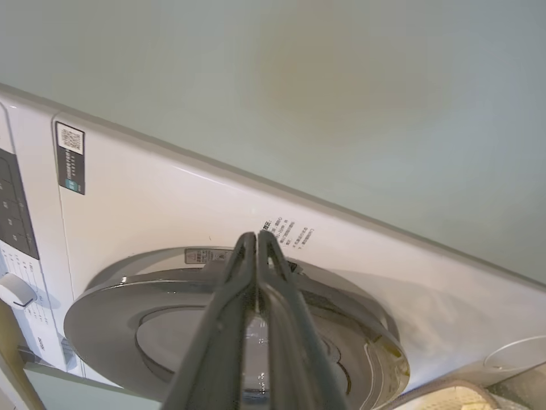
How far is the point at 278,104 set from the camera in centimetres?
17.9

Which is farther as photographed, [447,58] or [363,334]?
[363,334]

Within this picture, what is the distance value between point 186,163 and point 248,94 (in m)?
0.070

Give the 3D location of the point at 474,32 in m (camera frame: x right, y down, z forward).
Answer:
(0.111, -0.095, 0.152)

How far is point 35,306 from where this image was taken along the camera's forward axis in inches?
14.24

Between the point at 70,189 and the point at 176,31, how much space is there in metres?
0.164

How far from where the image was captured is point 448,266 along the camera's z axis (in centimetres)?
26.4

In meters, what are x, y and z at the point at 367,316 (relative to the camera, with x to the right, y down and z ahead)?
(0.094, 0.112, 0.281)

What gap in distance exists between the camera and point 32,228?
264mm

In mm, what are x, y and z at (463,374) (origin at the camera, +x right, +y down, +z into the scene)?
(277, 247, 403)

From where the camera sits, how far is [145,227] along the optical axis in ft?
0.816

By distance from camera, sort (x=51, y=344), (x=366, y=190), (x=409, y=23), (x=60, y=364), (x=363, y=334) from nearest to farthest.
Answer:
(x=409, y=23)
(x=366, y=190)
(x=363, y=334)
(x=51, y=344)
(x=60, y=364)

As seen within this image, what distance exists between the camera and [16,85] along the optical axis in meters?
0.177

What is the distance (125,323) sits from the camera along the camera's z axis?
1.047 ft

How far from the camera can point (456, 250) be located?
25.5 centimetres

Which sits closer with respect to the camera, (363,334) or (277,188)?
(277,188)

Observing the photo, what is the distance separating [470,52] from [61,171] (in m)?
0.299

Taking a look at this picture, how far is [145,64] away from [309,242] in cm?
18.4

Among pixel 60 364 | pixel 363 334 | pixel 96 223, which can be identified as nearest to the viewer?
pixel 96 223

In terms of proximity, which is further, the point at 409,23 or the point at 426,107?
the point at 426,107

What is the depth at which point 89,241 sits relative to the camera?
26.4 centimetres

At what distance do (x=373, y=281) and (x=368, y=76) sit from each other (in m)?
0.195
